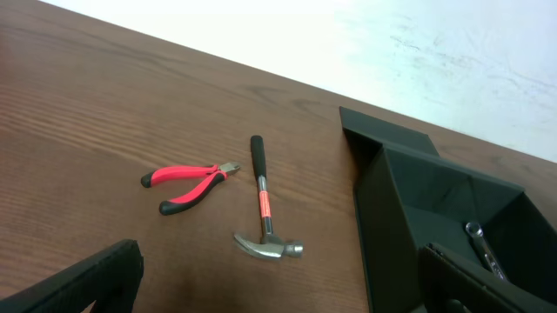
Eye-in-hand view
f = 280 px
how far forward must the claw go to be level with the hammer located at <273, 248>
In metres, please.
Close to 0.131 m.
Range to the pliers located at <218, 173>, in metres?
Somewhere near 0.316 m.
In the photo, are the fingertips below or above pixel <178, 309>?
The fingertips appear above pixel <178, 309> in the photo.
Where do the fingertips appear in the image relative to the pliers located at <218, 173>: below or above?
In the image, the fingertips are below the pliers located at <218, 173>.
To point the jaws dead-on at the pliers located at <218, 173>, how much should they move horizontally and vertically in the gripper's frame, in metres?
In the gripper frame, pointing the fingers straight at the pliers located at <218, 173> calls for a shift of 0.070 m left and 0.083 m down.
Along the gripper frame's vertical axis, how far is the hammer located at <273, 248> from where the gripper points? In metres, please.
For the arm to point straight at the hammer located at <273, 248>, its up/down shift in the gripper's frame is 0.122 m down.
